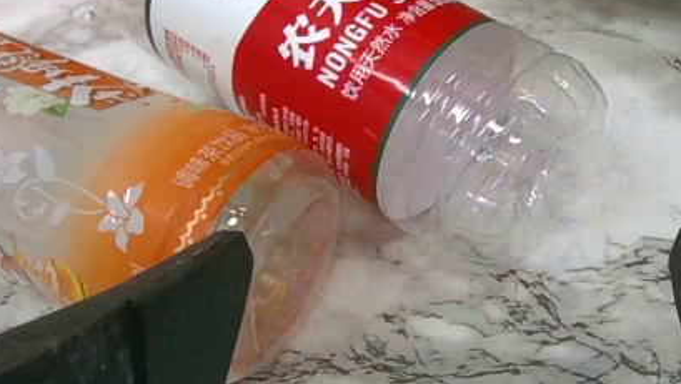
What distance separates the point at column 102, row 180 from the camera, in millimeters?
about 175 mm

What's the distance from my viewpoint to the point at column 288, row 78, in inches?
about 7.6 in

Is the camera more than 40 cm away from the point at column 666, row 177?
no

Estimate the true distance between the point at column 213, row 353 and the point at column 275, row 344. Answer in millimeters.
about 69 mm

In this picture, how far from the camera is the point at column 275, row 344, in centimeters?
about 20.6 cm

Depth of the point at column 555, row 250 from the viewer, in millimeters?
about 212 mm

